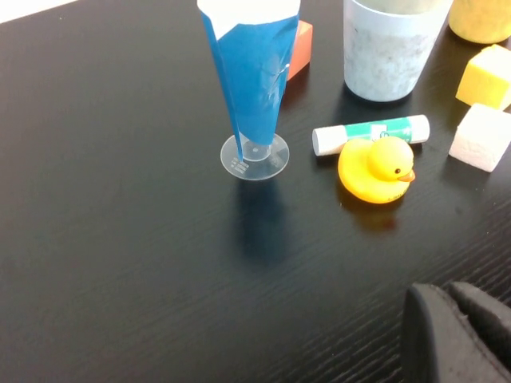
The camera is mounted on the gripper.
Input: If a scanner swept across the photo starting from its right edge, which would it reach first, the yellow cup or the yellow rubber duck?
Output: The yellow cup.
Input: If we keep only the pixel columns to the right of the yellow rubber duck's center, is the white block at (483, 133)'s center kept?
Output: Yes.
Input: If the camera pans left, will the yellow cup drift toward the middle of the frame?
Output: No.
